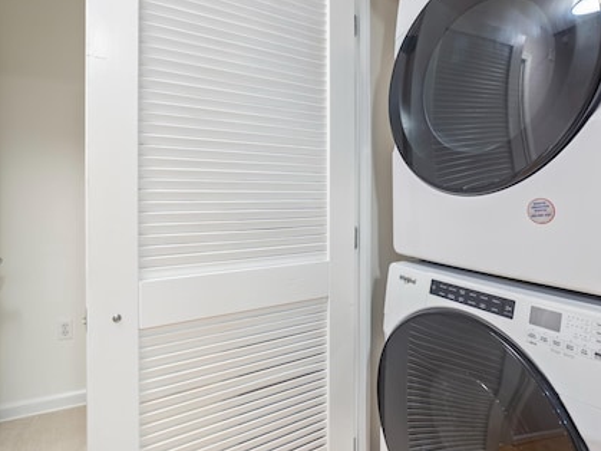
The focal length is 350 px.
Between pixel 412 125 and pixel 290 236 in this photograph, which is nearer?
pixel 412 125

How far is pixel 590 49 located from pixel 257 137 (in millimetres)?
808

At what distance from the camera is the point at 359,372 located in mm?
1351

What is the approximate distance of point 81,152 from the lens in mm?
1998

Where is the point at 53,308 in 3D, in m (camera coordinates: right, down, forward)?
(-1.44, 0.47, 2.03)

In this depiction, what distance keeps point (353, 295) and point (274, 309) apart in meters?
0.32

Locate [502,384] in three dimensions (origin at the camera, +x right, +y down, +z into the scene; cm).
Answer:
(42, 33, 76)

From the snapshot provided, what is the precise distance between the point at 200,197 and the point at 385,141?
785 mm

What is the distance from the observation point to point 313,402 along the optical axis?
4.13 ft

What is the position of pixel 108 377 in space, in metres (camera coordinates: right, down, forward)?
(-0.49, 0.38, 0.90)

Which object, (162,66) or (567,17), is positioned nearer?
(567,17)

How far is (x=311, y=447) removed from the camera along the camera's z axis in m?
1.26

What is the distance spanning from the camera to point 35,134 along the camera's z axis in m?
1.91

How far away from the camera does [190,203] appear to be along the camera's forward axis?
1.00 m

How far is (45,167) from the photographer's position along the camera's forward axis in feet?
6.40

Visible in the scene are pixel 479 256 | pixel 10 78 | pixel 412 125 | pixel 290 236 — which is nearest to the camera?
pixel 479 256

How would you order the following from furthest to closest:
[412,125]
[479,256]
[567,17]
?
[412,125], [479,256], [567,17]

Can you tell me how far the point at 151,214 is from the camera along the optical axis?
3.09 ft

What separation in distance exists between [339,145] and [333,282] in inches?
19.3

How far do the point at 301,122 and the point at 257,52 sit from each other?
10.3 inches

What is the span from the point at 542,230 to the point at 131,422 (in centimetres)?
107

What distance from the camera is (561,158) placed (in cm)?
65
